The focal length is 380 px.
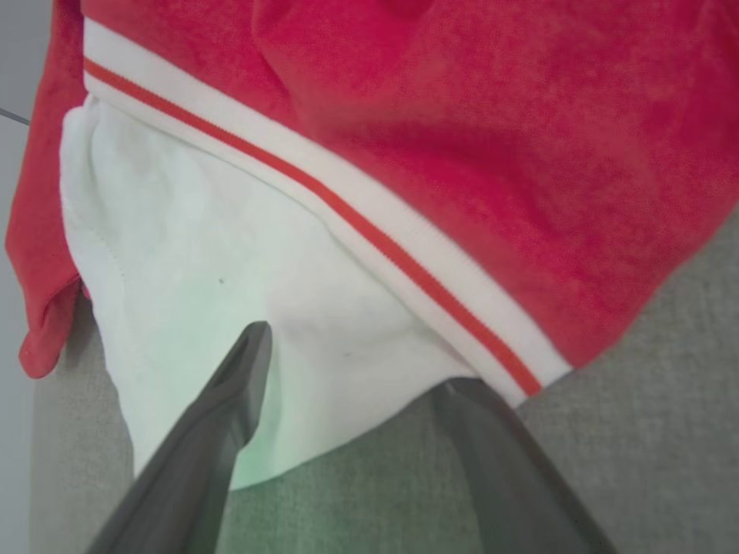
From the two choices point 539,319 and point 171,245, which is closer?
point 539,319

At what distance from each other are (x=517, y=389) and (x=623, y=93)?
5.9 centimetres

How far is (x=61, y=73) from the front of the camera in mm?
126

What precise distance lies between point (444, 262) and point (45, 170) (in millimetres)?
167

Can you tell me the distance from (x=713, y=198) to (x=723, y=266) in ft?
0.041

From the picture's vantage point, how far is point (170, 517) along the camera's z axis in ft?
0.177

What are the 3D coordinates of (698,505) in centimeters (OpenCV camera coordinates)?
(5.5, 3.8, 6.3)

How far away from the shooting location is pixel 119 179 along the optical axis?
115 millimetres

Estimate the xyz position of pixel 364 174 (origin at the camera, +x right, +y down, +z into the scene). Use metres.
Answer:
(-0.001, -0.024, 0.089)

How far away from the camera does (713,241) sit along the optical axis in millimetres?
66

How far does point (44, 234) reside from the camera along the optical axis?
0.151 metres

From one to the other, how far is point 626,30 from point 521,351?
63mm

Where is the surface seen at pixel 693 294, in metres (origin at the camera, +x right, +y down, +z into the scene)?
(0.058, 0.003, 0.069)

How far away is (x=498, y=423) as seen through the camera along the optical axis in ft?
0.222

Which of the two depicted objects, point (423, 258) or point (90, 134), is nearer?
point (423, 258)

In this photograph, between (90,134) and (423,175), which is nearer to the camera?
(423,175)

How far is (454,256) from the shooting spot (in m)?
0.081

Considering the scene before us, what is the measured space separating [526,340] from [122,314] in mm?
131

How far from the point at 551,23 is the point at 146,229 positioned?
0.122 meters

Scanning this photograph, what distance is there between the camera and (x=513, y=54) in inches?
2.82

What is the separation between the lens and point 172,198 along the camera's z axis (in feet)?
0.375
